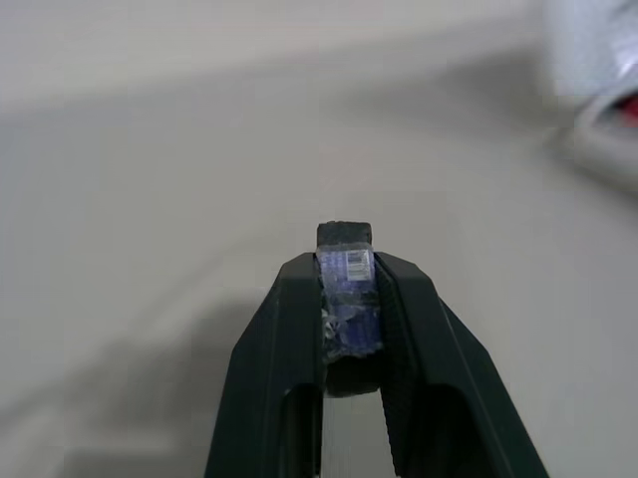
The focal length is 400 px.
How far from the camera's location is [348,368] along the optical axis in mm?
76

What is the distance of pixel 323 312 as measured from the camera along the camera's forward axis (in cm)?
8.0

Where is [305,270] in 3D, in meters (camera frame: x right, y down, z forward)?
(-0.003, 0.006, 0.082)

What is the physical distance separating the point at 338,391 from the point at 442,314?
27 mm

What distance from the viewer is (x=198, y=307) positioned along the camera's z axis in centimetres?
13.3

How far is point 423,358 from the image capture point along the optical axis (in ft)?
0.20

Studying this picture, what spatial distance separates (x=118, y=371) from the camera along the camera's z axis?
0.12 m

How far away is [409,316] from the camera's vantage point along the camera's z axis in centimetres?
6.8

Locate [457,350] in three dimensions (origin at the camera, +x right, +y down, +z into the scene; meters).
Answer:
(0.023, 0.018, 0.063)

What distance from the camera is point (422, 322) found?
67 millimetres

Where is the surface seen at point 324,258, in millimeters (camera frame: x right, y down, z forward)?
(1, 4, 90)

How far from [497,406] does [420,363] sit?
13 mm

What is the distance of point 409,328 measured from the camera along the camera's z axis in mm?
66

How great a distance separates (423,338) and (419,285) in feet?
0.04

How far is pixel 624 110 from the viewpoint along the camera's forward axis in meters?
0.20

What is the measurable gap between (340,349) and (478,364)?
0.03 meters
